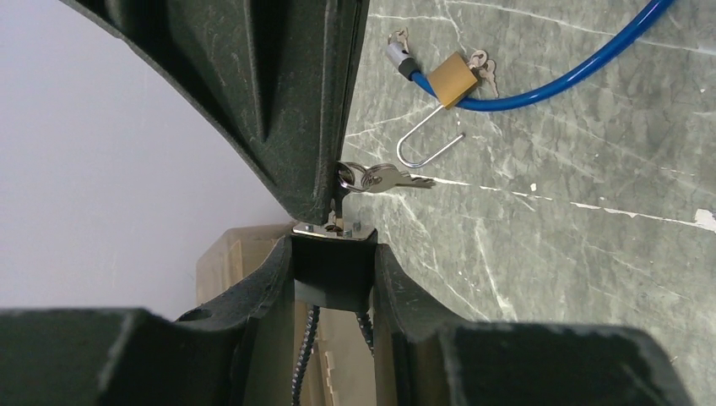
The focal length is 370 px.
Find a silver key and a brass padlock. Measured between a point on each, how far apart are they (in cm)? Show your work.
Silver key: at (383, 178), depth ≈ 14.0 cm
Brass padlock: at (453, 80), depth ≈ 41.3 cm
Offset in the image plane ≈ 16.4 cm
Depth offset = 41.3 − 14.0 = 27.3 cm
Straight-line distance = √(offset in the image plane² + depth offset²) = √(16.4² + 27.3²) = 31.8 cm
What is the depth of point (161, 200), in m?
0.581
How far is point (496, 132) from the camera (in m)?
0.385
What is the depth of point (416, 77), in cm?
47.0
